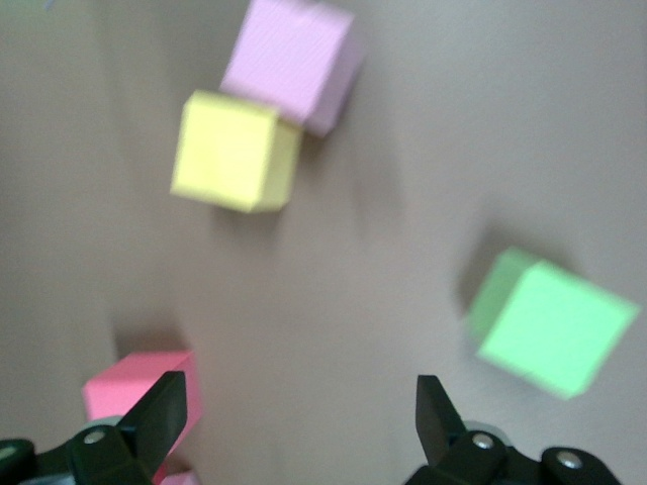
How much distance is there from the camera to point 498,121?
10.65 inches

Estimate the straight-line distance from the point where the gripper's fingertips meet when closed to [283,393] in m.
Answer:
0.178

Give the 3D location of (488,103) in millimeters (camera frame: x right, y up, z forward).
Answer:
(113, 100, 270)

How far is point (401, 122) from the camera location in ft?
0.930

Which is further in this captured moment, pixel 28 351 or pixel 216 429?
pixel 28 351

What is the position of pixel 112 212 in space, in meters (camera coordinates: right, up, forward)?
(-0.187, 0.030, 0.340)

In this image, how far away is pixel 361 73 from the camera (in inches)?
11.23

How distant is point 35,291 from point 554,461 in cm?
42.6

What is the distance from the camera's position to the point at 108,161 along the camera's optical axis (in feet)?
1.097

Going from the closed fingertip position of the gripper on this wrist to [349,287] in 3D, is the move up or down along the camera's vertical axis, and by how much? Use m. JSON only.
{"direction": "up", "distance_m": 0.030}

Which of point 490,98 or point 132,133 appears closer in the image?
point 490,98

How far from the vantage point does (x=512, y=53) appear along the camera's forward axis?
0.264 metres

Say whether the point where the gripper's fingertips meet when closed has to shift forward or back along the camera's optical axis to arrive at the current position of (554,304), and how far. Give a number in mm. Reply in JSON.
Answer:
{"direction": "forward", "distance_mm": 58}

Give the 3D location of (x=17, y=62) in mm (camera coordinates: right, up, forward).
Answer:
(-269, 161, 340)

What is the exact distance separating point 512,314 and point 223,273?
0.715ft

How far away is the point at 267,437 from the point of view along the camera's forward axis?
338 mm

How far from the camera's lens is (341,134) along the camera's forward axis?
11.54 inches

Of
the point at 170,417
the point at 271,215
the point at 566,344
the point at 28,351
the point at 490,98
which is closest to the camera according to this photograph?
the point at 170,417

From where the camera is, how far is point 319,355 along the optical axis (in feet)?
1.046

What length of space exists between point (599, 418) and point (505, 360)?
121 mm

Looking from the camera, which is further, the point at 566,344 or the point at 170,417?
the point at 566,344

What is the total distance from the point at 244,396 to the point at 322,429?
73 millimetres

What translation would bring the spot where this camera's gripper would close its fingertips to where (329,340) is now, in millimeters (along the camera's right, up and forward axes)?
(12, -13, 151)

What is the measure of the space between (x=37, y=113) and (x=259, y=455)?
358mm

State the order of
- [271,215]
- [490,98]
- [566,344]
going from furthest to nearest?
[271,215], [490,98], [566,344]

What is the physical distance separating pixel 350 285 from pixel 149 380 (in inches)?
6.55

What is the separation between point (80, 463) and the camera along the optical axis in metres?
0.093
